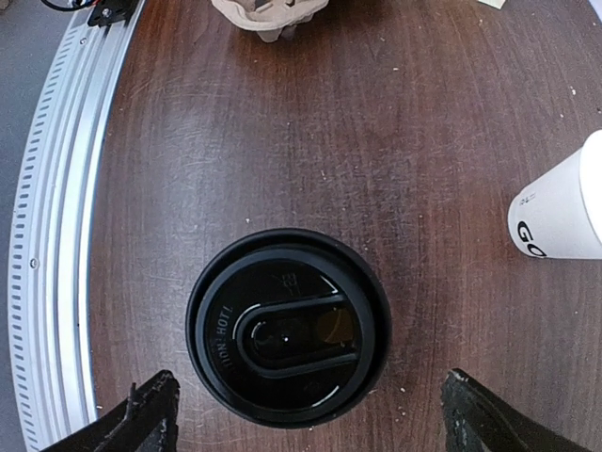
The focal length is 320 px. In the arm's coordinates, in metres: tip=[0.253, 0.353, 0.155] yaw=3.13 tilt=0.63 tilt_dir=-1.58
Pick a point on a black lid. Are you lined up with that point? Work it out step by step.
Black lid: pixel (287, 330)
Going straight down, the gripper lands at: (311, 376)
Error right in the picture ≈ -0.009 m
Error up in the picture ≈ 0.019 m
Picture right, in the arm's axes = (cos(yaw), sin(yaw)) = (cos(3.13), sin(3.13)) = (-1.000, 0.012)
Picture up, in the arm's axes = (-sin(yaw), cos(yaw)) = (-0.012, -1.000)
Move = error right · picture right + error up · picture up = -0.009 · (-1.000, 0.012) + 0.019 · (-0.012, -1.000) = (0.009, -0.019) m
New position = tip + move = (0.253, 0.353) + (0.009, -0.019) = (0.262, 0.334) m
Length of the move = √(0.009² + (-0.019)²) = 0.021 m
Lined up (within 0.02 m)? 0.021 ≥ 0.02, so no
